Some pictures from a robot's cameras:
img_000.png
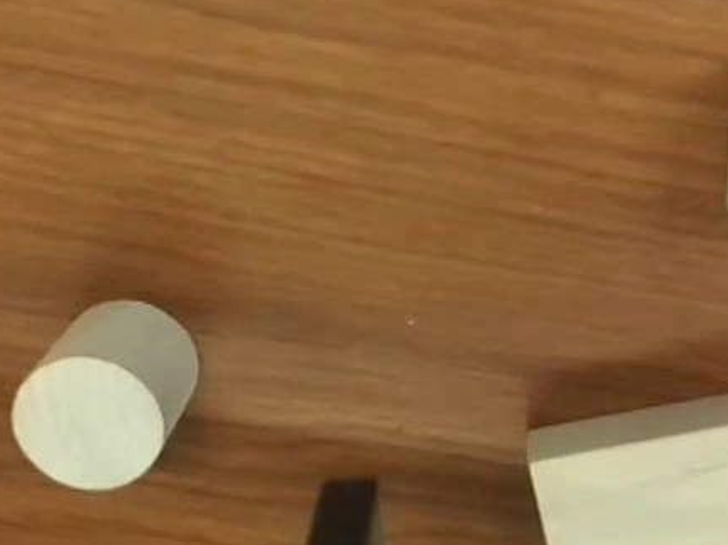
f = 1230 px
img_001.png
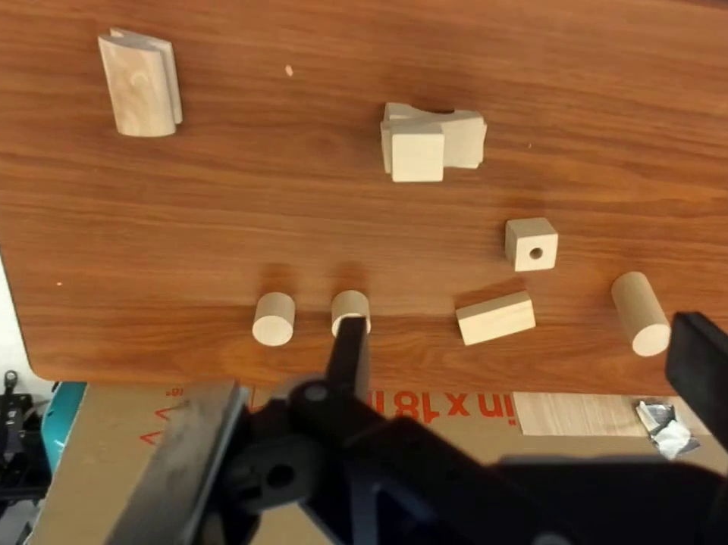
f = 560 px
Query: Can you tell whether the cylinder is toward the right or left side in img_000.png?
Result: left
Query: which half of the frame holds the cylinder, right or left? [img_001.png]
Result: right
